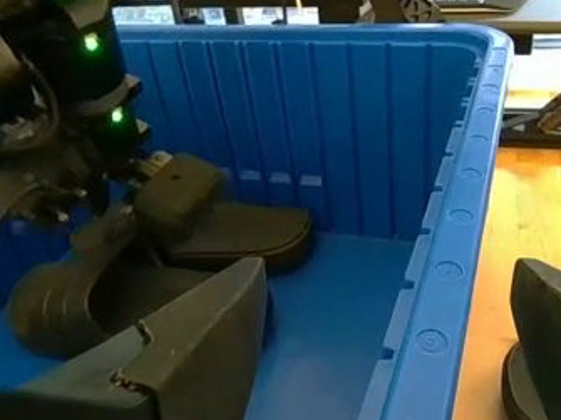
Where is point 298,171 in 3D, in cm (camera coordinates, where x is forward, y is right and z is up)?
(42.8, 1.6, 3.1)

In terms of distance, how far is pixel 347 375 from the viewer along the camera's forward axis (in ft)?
1.116

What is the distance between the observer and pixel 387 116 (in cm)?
36.7

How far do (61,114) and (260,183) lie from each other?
0.161 m

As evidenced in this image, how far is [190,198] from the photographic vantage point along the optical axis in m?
0.382

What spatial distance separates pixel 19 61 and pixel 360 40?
19.9 centimetres

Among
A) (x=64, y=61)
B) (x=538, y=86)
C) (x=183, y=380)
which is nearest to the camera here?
(x=183, y=380)

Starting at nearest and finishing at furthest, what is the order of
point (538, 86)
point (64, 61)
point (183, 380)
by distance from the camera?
point (183, 380) < point (64, 61) < point (538, 86)

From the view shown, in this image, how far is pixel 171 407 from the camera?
0.065 metres

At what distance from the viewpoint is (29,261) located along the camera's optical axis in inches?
18.07

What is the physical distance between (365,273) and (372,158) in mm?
88

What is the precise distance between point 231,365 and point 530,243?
18.65 inches

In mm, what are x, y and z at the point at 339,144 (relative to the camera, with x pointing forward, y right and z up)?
(399, 44, 49)

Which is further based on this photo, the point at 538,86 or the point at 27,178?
the point at 538,86

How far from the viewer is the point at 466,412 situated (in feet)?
1.203

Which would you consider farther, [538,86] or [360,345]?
[538,86]

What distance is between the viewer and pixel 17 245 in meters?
0.452

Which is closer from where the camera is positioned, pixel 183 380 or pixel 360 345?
pixel 183 380

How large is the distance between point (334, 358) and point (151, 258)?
5.83 inches

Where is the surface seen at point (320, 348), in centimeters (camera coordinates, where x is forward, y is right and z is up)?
(35.9, 2.7, -9.1)

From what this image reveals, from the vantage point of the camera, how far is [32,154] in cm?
34.3

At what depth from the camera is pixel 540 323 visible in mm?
89

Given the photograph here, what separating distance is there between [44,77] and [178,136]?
0.451 ft
